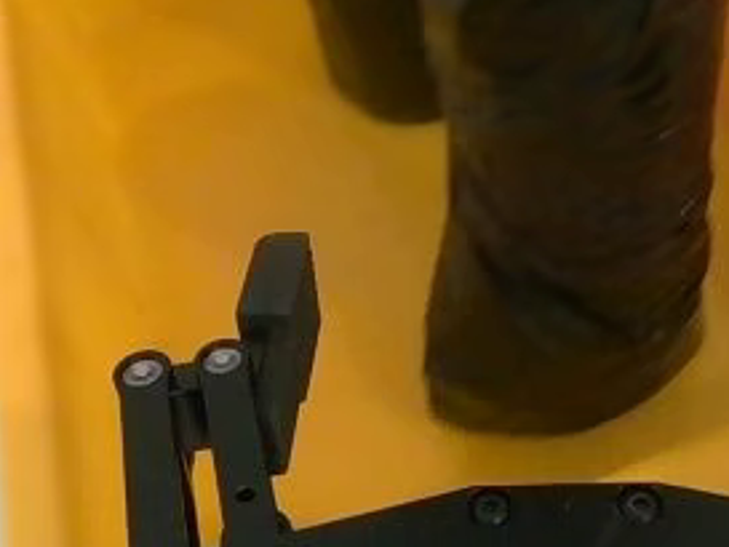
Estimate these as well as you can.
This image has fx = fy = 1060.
Q: what is distance of the point at <68, 36> to the camera
A: Around 31 cm
Q: how far away is the point at <169, 302> from the point at <535, 284>
A: Around 12 cm
Q: What margin of depth does the point at <423, 244> have over the point at <671, 318>?
A: Around 7 cm
Q: quick check: the point at <169, 302> or the point at <535, 284> closer to cam?
A: The point at <535, 284>
Q: Let me know the depth of the point at <385, 494>.
A: Around 24 cm
Q: What's the distance to the point at <252, 89> from the camera position?
A: Around 32 cm
Q: Q: distance between the point at <423, 244> and the point at <385, 494>?
A: Around 7 cm
